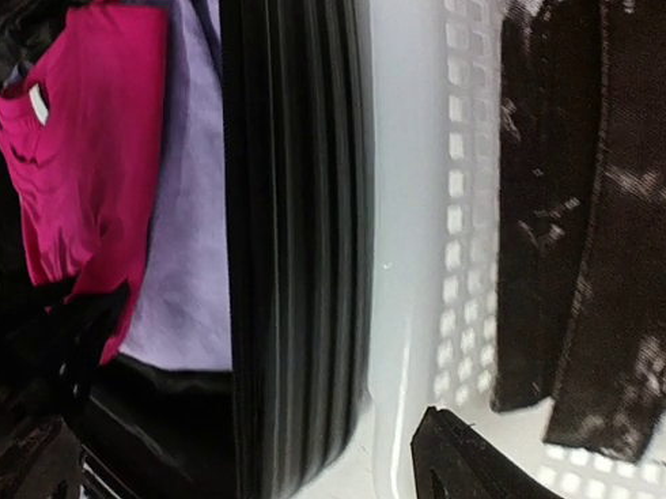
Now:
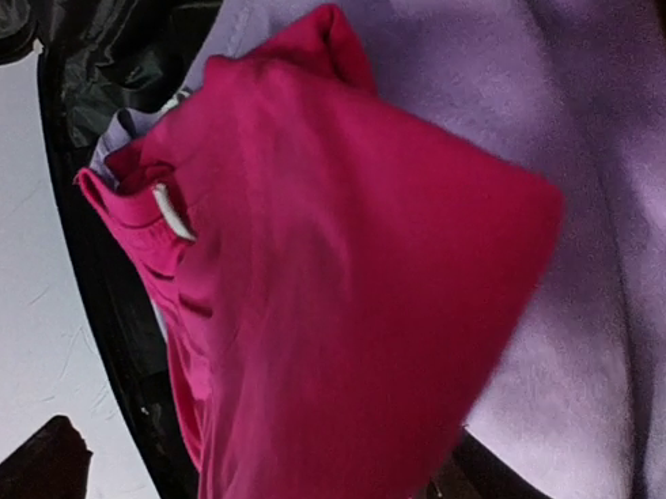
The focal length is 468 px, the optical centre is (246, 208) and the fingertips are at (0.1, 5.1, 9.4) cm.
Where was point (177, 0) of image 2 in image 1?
out of view
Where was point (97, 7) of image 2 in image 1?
out of view
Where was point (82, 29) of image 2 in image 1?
[4, 1]
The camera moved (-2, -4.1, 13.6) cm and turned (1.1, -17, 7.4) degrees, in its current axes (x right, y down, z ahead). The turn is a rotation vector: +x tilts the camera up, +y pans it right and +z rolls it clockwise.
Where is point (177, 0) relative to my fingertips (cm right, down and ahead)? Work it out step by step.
Same point in image 1: out of view, so can't triangulate
Depth ≈ 23.8 cm
Right of the camera ≈ -3.8 cm
Down from the camera ≈ -11.4 cm
From the fingertips = (right, down, depth) - fingertips = (-3.8, -11.4, 23.8) - (0.1, 5.1, 9.4) = (-3.9, -16.5, 14.4) cm
Between the fingers? no
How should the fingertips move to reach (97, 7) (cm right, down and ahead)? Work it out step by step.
Same point in image 1: out of view, so can't triangulate
Depth ≈ 23.4 cm
Right of the camera ≈ -8.3 cm
Down from the camera ≈ -11.1 cm
From the fingertips = (right, down, depth) - fingertips = (-8.3, -11.1, 23.4) - (0.1, 5.1, 9.4) = (-8.4, -16.2, 14.0) cm
Between the fingers? no
